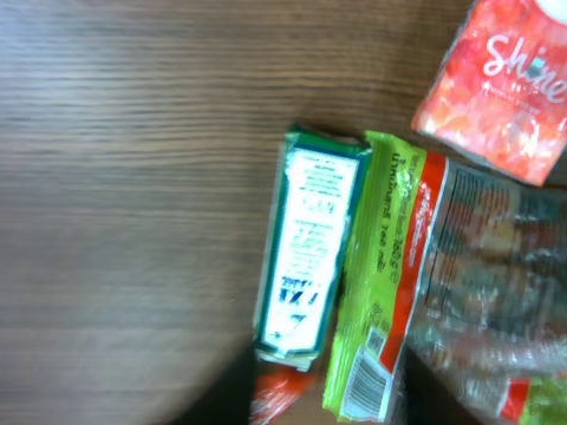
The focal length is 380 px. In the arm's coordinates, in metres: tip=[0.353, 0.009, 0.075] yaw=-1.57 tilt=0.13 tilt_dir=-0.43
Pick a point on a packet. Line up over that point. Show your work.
Packet: at (539, 48)
Spot straight below the gripper: (321, 258)
Offset right in the picture ≈ 0.072 m
Offset up in the picture ≈ 0.075 m
Picture right, in the arm's axes = (cos(yaw), sin(yaw)) = (cos(-1.57), sin(-1.57)) = (0.001, -1.000)
Picture up, in the arm's axes = (-sin(yaw), cos(yaw)) = (1.000, 0.001)
Move = offset right × picture right + offset up × picture up = 0.072 × (0.001, -1.000) + 0.075 × (1.000, 0.001) = (0.075, -0.072) m
New position = tip + move = (0.353, 0.009) + (0.075, -0.072) = (0.428, -0.063) m
Length of the move = √(0.075² + (-0.072)²) = 0.104 m
Already lined up (within 0.02 m)? 0.104 ≥ 0.02, so no
